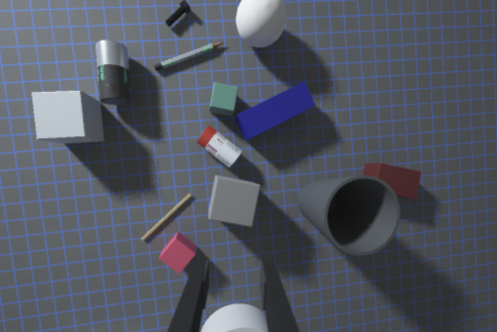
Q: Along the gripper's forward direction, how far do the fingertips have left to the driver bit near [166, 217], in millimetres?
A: 162 mm.
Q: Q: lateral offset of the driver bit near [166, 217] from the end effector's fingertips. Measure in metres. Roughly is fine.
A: 0.09 m left.
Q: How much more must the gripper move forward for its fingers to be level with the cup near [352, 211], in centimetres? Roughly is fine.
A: 16 cm.
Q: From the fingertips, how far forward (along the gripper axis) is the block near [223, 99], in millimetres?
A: 170 mm.
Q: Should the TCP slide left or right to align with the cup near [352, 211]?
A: Right.
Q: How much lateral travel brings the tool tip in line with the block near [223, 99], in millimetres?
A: 14 mm left.
